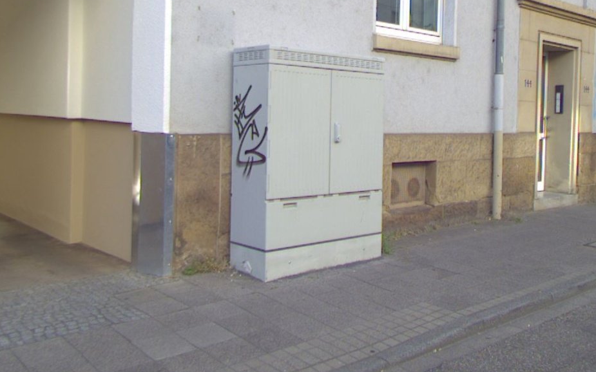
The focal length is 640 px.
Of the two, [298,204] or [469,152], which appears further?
[469,152]

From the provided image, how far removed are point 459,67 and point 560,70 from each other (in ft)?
10.4

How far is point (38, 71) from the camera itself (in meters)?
6.77

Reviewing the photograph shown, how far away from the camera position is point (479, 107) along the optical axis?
799 centimetres

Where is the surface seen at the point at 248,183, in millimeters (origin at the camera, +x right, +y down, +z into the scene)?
(-408, -24, 5385)

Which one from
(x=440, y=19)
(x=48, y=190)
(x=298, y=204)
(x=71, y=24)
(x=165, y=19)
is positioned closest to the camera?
(x=165, y=19)

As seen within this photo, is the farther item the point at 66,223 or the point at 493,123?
the point at 493,123

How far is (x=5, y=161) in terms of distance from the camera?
7934mm

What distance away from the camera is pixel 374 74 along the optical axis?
5861mm

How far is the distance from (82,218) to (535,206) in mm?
6089

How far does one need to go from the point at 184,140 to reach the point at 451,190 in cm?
375

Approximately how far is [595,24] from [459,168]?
4197 millimetres

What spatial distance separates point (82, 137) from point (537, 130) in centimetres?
606

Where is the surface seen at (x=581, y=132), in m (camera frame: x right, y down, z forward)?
(4.48, -0.81, 9.88)

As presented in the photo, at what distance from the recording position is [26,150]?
7.36m

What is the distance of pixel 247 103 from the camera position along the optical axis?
17.2ft

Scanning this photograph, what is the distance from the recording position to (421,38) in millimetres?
6987

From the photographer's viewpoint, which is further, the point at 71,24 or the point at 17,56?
the point at 17,56

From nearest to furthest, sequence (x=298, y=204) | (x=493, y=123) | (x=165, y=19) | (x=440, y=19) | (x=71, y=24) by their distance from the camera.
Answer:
(x=165, y=19) → (x=298, y=204) → (x=71, y=24) → (x=440, y=19) → (x=493, y=123)

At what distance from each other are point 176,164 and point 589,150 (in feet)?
24.5

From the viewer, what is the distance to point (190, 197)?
530 cm

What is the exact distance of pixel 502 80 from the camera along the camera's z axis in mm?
8043

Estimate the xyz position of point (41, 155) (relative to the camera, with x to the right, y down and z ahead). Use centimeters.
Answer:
(-275, -33, 700)
